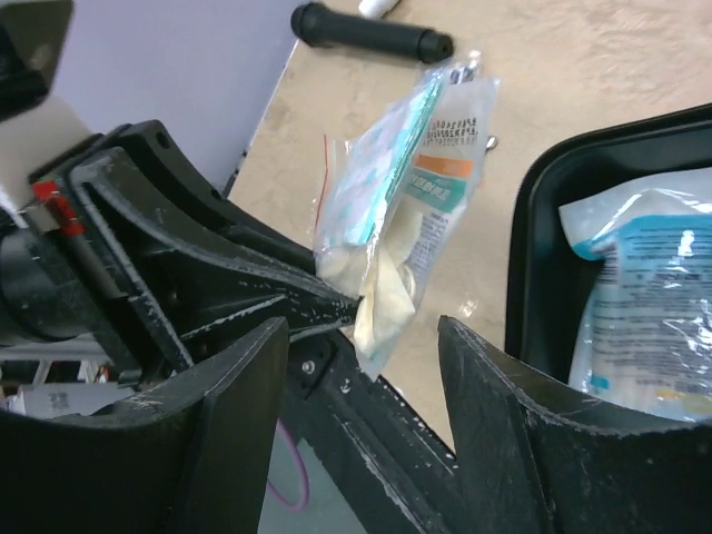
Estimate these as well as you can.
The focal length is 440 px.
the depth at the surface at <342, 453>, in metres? It's about 0.410 metres away.
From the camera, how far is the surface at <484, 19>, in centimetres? Estimated at 38.4 centimetres.
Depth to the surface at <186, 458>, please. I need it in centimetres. The surface at <186, 458> sits about 6.7 centimetres away.
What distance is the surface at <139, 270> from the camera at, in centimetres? About 16.0 centimetres from the camera.
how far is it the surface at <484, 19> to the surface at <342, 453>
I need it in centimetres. 41.5 centimetres
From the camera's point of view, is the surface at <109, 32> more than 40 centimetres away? Yep.
